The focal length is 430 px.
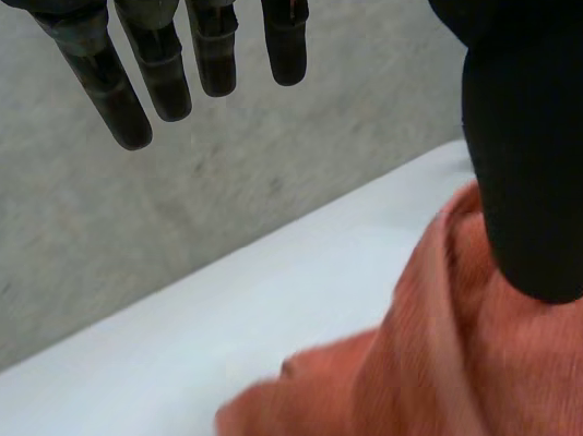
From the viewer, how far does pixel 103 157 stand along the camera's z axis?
0.613 metres

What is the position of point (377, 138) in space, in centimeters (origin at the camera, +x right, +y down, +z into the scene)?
(17.0, -15.6, 85.2)

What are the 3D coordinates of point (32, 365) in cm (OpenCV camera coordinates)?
(-33.9, 19.4, 55.4)

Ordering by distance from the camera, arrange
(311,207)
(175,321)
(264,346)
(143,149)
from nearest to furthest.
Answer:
(264,346) → (175,321) → (143,149) → (311,207)

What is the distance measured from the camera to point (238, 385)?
350mm

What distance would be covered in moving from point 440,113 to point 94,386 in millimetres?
827

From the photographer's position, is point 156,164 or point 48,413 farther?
point 156,164

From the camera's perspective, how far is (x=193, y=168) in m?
0.678

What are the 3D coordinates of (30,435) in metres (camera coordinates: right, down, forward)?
(-0.242, 0.202, 0.389)

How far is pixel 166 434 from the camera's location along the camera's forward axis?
1.059 feet

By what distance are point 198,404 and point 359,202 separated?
47.0 cm

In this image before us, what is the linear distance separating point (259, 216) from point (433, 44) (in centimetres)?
53.5

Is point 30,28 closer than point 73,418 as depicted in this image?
No

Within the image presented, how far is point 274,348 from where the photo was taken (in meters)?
0.381

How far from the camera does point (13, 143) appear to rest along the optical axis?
559 mm

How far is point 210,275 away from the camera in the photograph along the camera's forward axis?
2.118 feet

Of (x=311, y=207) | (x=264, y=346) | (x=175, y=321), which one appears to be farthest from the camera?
(x=311, y=207)

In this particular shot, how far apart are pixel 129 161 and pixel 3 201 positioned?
16.6cm

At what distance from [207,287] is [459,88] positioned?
71.7cm

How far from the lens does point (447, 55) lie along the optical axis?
0.927 metres

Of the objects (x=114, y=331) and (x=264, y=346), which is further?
(x=114, y=331)

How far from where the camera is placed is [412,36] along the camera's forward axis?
2.870 ft

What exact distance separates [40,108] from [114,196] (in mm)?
146
